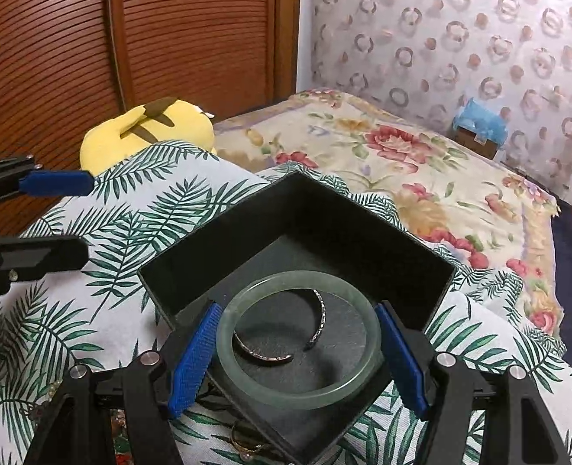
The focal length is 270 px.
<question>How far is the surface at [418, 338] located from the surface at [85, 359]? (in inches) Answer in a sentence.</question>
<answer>distance from the surface at [418, 338] to the surface at [85, 359] is roughly 8.5 inches</answer>
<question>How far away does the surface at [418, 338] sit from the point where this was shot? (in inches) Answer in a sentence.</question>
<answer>In camera coordinates, the surface at [418, 338] has a depth of 3.3 inches.</answer>
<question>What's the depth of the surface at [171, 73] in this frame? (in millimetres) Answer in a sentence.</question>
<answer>Along the camera's viewing axis, the surface at [171, 73] is 747 millimetres out.</answer>
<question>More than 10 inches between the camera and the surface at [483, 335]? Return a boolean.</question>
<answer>False</answer>
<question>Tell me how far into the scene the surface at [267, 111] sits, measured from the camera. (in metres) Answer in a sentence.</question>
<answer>The surface at [267, 111] has a depth from the camera of 1.008 metres.</answer>
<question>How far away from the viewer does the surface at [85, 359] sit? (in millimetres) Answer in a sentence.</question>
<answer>The distance between the lens and the surface at [85, 359] is 141 millimetres.</answer>
